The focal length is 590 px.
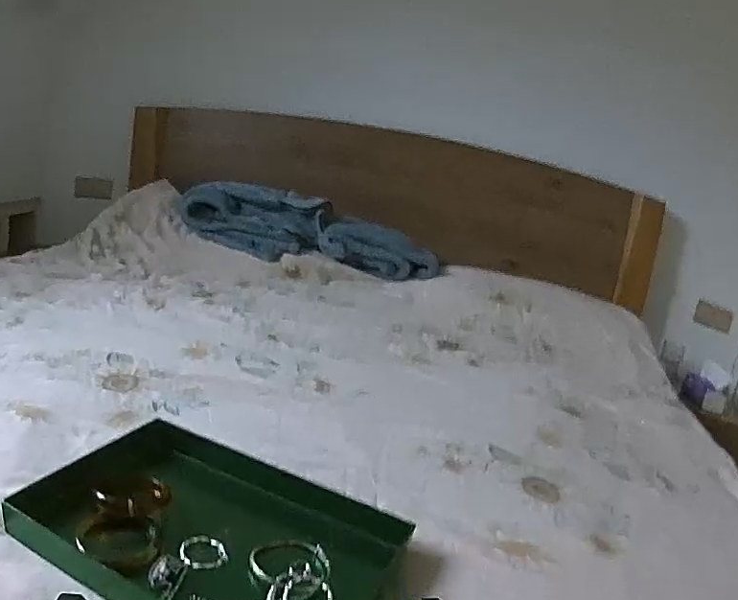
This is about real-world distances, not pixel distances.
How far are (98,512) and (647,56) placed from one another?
85.81 inches

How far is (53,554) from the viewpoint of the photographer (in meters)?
0.379

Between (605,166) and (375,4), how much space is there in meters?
0.946

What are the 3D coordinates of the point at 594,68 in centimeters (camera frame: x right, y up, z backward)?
(81.2, 84.8, -188.0)

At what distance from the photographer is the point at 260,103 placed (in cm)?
202.1

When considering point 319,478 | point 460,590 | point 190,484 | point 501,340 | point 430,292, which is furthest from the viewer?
point 430,292

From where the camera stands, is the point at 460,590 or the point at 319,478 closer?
the point at 460,590

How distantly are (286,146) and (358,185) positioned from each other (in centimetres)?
28.2

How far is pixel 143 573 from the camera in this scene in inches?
15.83

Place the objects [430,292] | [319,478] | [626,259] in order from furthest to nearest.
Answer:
[626,259]
[430,292]
[319,478]

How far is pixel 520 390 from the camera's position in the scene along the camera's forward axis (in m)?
1.062

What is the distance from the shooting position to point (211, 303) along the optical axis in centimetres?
124.9

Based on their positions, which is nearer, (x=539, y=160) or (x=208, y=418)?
(x=208, y=418)

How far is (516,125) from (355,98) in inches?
21.53

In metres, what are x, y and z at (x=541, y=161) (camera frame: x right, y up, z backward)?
(0.595, 0.490, -1.933)

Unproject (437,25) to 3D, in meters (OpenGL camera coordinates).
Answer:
(0.276, 0.978, -1.929)

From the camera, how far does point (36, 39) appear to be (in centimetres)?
191.3

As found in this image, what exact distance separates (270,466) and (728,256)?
2.020 m

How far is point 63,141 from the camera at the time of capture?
2.114 metres

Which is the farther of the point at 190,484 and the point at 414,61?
the point at 414,61

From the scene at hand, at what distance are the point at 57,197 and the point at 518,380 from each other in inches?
76.61

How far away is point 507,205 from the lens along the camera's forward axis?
1.919 metres

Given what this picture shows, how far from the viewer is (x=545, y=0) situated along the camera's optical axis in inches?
73.57
